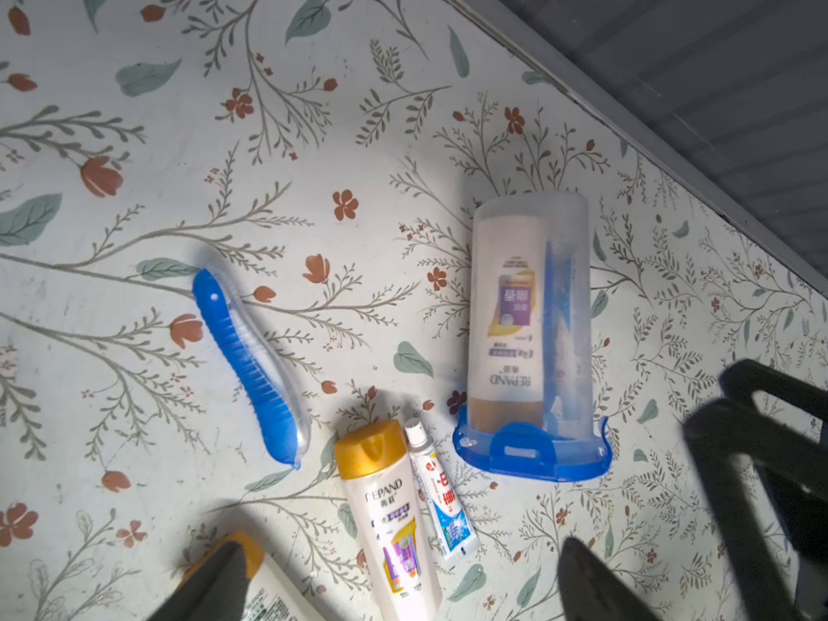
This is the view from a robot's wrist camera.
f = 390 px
Along the approach axis, how far is the loose bottle ahead of the jaws (cm)?
Roughly 9.1 centimeters ahead of the tips.
Estimate the left/right move needed to align the gripper with the loose bottle. (in cm)
I'd say 0.5 centimeters to the left.
